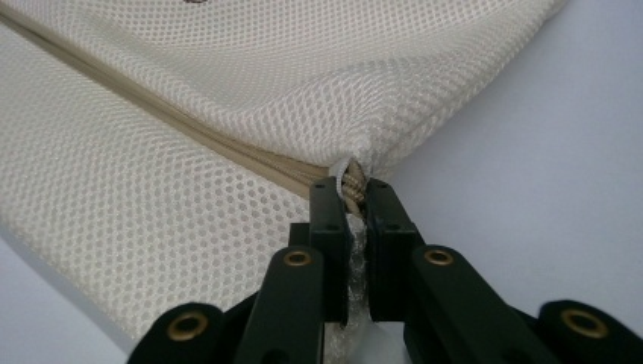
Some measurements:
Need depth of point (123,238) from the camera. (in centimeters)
About 13.6cm.
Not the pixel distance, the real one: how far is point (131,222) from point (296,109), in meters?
I'd say 0.086m.
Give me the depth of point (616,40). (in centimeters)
The camera is 21.7cm from point (616,40).
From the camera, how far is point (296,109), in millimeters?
146mm, roughly.
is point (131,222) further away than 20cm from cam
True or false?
False.
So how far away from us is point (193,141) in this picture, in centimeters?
That's 16.6cm.
